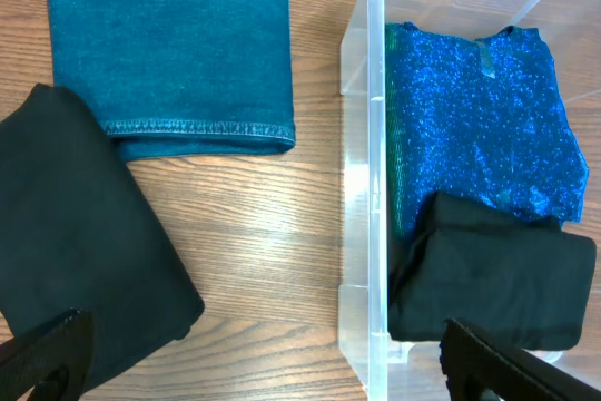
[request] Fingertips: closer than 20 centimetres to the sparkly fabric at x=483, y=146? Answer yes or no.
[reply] No
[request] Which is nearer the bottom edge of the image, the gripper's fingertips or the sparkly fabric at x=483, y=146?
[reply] The gripper's fingertips are closer to the bottom edge than the sparkly fabric at x=483, y=146.
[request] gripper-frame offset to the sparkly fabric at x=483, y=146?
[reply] Go 21.4 centimetres to the right, 3.5 centimetres down and 27.2 centimetres forward.
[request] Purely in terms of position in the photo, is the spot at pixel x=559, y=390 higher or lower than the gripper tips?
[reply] In the photo, the spot at pixel x=559, y=390 appears lower than the gripper tips.
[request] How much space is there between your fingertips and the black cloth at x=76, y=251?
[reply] Around 25.5 centimetres, I'd say.
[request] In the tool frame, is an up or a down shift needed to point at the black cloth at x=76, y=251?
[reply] In the tool frame, the vertical direction toward the black cloth at x=76, y=251 is down.
